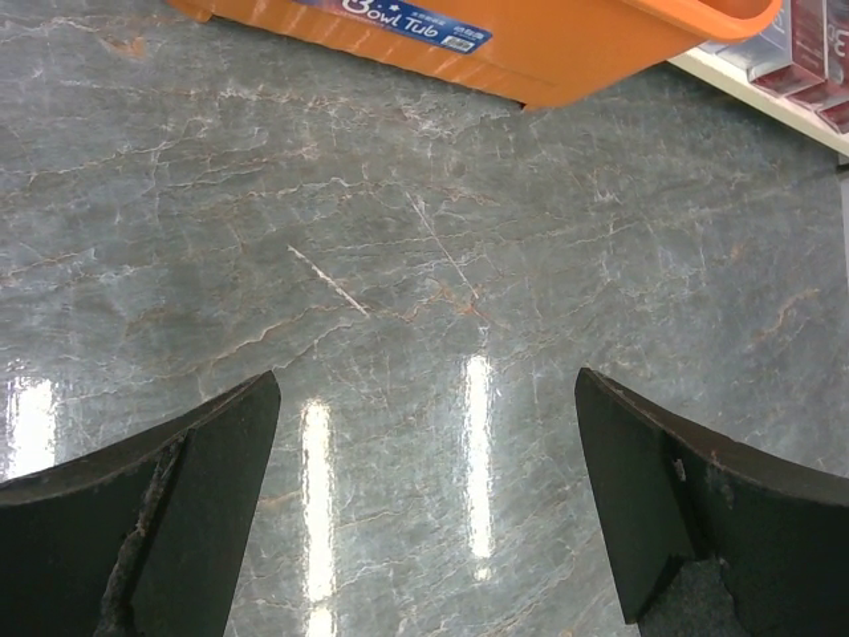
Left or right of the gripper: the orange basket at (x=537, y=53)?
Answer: Right
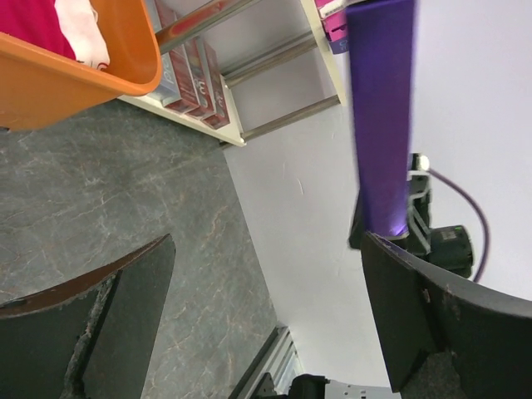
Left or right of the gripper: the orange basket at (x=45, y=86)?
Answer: Left
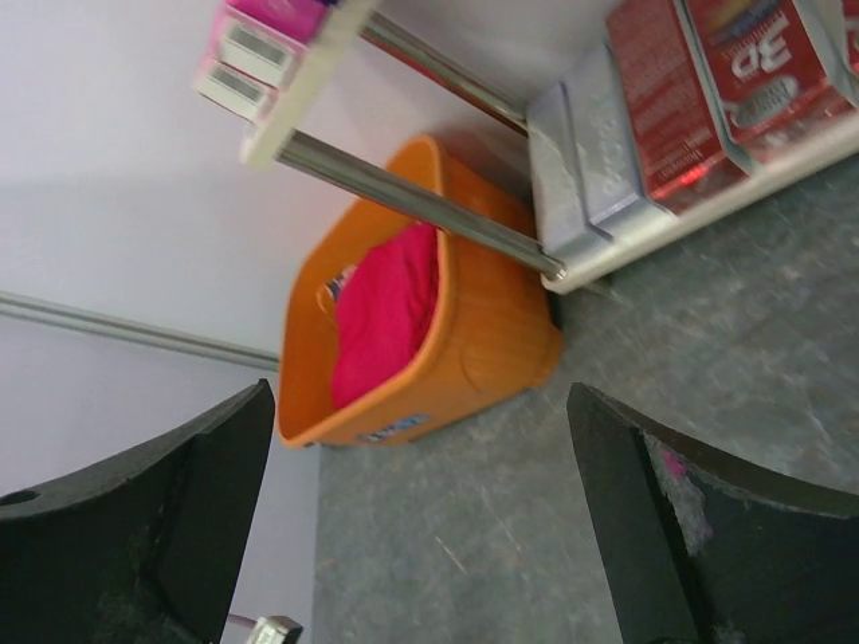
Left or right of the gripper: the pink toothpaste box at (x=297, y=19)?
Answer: Left
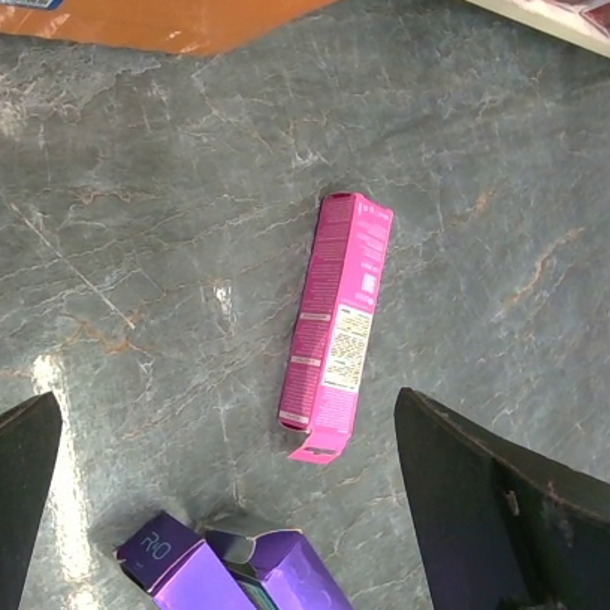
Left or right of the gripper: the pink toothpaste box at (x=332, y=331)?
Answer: Right
